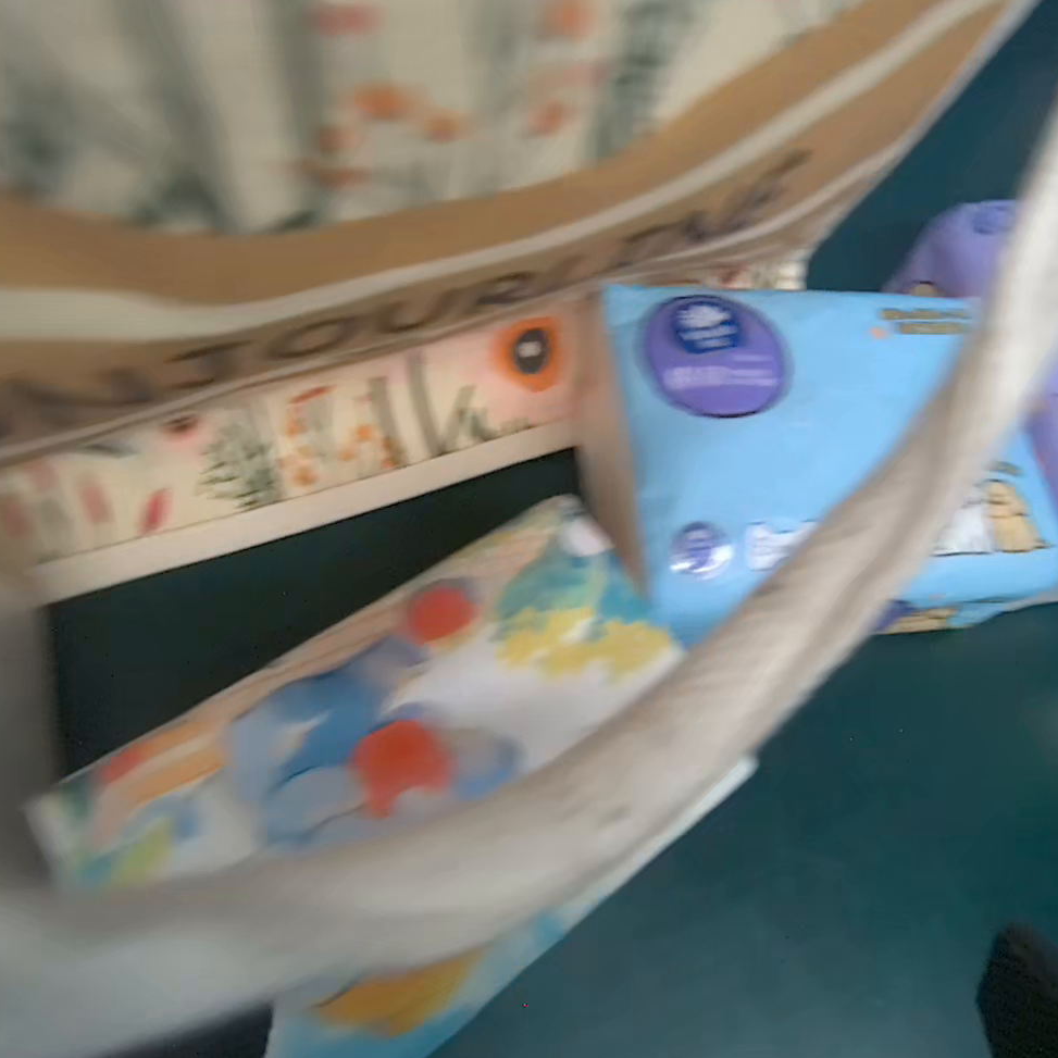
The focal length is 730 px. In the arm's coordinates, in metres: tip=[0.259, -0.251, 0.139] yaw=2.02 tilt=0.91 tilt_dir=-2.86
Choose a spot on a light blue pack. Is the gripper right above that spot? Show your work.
Light blue pack: at (752, 399)
Spot straight below the gripper: (534, 880)
Error right in the picture ≈ 0.051 m
Error up in the picture ≈ 0.117 m
Picture right, in the arm's axes = (cos(yaw), sin(yaw)) = (cos(2.02), sin(2.02)) = (-0.434, 0.901)
Picture up, in the arm's axes = (-sin(yaw), cos(yaw)) = (-0.901, -0.434)
Move = error right · picture right + error up · picture up = 0.051 · (-0.434, 0.901) + 0.117 · (-0.901, -0.434) = (-0.128, -0.005) m
Goal = tip + move = (0.259, -0.251) + (-0.128, -0.005) = (0.131, -0.256) m
Length of the move = √((-0.128)² + (-0.005)²) = 0.128 m
Lined up (within 0.02 m)? 0.128 ≥ 0.02, so no
